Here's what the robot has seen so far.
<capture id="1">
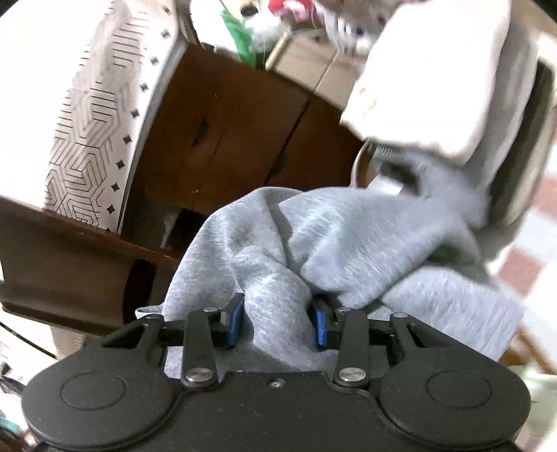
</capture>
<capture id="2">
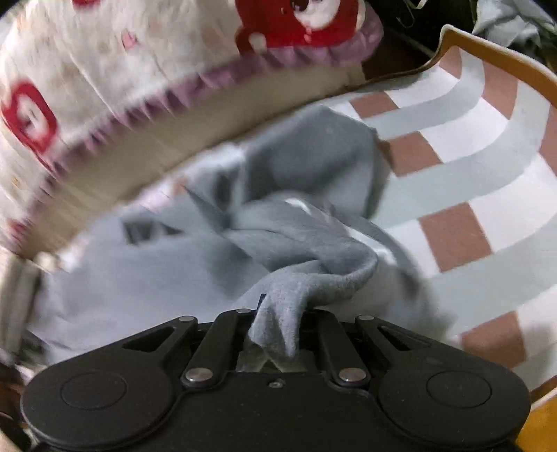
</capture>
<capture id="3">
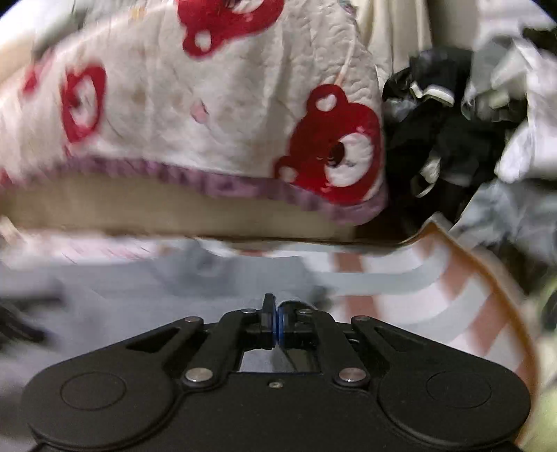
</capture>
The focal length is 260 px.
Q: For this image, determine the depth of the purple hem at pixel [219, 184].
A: about 447 mm
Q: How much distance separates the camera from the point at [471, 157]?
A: about 317 mm
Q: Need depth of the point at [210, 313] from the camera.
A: about 365 mm
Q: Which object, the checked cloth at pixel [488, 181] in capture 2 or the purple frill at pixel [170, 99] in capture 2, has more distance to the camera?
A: the purple frill
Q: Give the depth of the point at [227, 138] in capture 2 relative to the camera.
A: about 476 mm
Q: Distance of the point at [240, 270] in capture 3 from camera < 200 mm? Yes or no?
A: no
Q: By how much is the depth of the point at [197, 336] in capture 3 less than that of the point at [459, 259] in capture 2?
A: 127 mm
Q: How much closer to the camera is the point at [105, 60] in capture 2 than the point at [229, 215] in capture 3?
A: 246 mm
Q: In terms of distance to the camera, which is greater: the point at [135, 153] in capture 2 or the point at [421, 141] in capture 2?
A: the point at [135, 153] in capture 2
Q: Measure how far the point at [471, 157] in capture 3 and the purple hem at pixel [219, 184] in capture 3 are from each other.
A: about 449 mm
